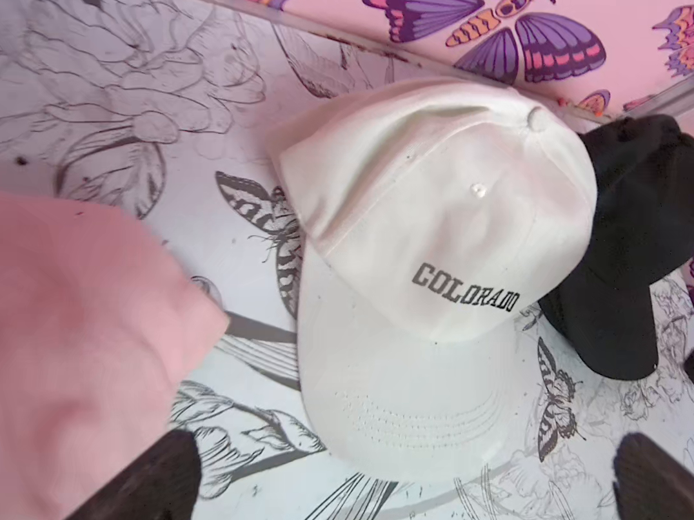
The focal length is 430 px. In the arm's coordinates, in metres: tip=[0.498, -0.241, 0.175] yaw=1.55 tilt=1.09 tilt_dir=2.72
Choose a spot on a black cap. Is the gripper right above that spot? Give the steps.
Black cap: at (656, 212)
Where the gripper would land: (207, 456)
Error right in the picture ≈ 0.273 m
Error up in the picture ≈ 0.159 m
Picture right, in the arm's axes = (cos(yaw), sin(yaw)) = (cos(1.55), sin(1.55)) = (0.021, 1.000)
Picture up, in the arm's axes = (-sin(yaw), cos(yaw)) = (-1.000, 0.021)
Move = error right * picture right + error up * picture up = 0.273 * (0.021, 1.000) + 0.159 * (-1.000, 0.021) = (-0.153, 0.276) m
Goal = tip + move = (0.498, -0.241) + (-0.153, 0.276) = (0.345, 0.035) m
Length of the move = sqrt((-0.153)^2 + 0.276^2) = 0.316 m
Lined up (within 0.02 m)? 0.316 >= 0.02, so no
